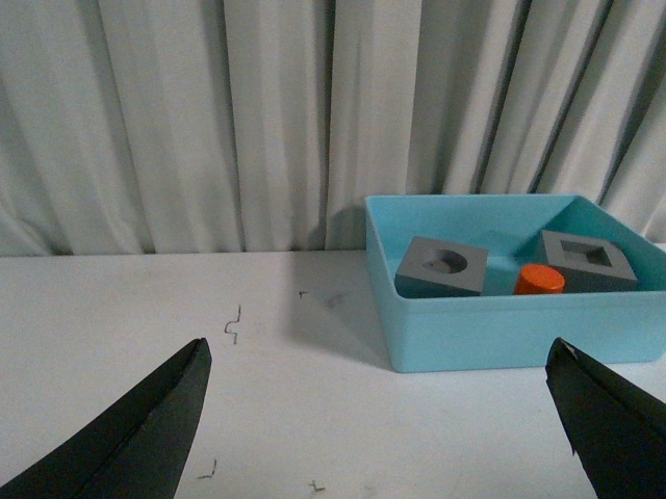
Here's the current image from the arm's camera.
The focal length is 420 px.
Q: Which way to the square-recess cube near <438, 269> from the tool tip, left or right?
A: Right
Q: Which of the orange cylinder and the blue box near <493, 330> is closer to the fingertips?
A: The blue box
Q: Forward gap along the gripper's pointing direction between gripper tips and the square-recess cube near <438, 269>? Round it.
A: 32 centimetres
